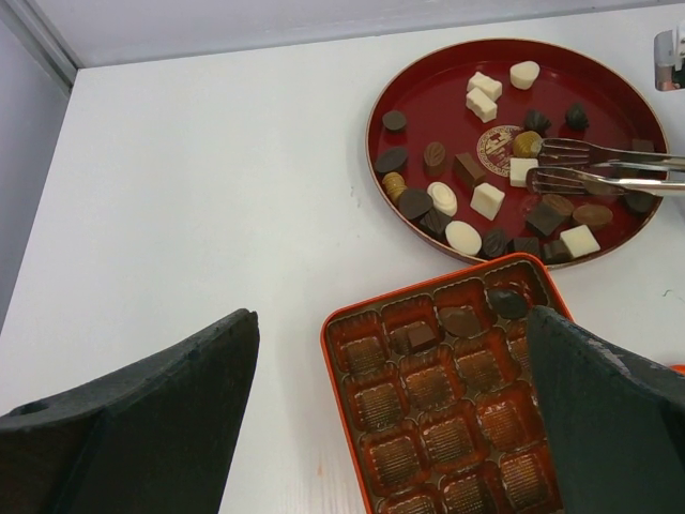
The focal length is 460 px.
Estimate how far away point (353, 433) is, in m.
0.32
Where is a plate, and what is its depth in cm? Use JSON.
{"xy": [425, 91], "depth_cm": 52.7}
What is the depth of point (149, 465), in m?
0.08
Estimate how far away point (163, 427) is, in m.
0.09
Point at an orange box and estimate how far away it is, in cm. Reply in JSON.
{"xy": [435, 396], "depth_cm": 36.6}
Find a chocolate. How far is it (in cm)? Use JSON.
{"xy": [470, 171], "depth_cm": 44.9}
